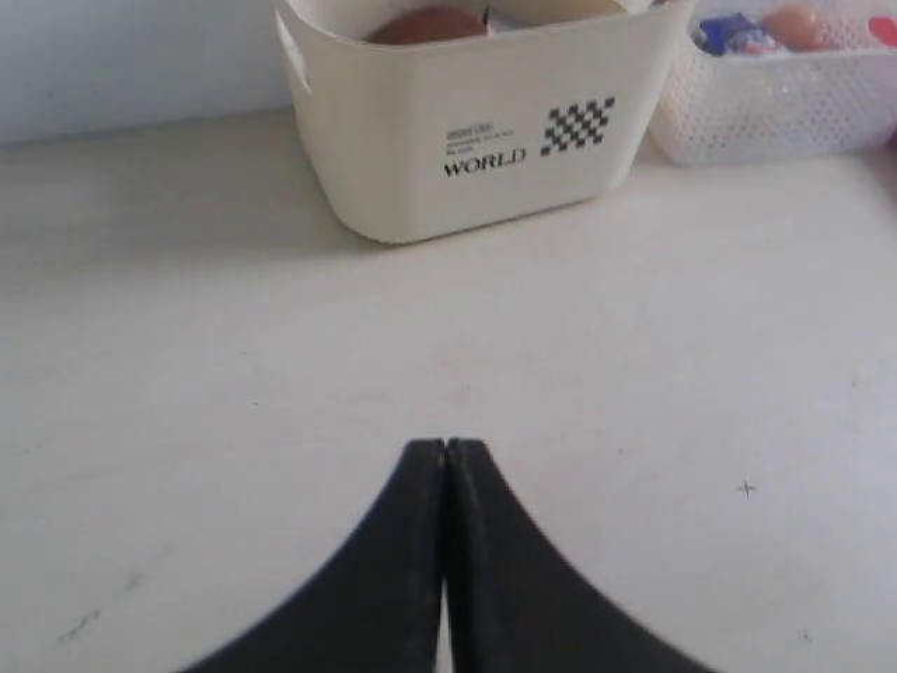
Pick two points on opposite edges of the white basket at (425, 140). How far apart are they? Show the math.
Real size ~ 22.6 cm
Opposite edges: (299, 121), (648, 121)
Size in the image = 648 - 299 = 349 px
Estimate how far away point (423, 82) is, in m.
0.35
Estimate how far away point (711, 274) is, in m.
0.46
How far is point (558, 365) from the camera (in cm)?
40.6
